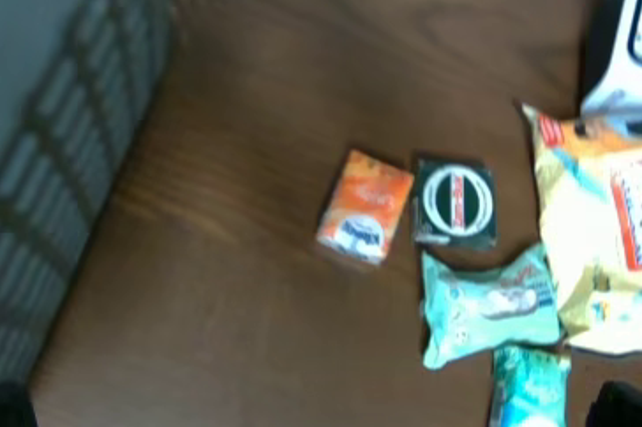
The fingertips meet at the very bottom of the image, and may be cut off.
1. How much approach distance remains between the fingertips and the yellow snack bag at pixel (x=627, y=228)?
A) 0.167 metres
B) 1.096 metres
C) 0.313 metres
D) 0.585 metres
C)
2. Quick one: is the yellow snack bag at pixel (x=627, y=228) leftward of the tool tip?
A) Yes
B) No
B)
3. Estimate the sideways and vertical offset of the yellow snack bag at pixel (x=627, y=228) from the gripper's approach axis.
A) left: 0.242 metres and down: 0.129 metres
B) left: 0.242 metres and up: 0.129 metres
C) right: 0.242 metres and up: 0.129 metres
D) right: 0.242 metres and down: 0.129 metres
D)
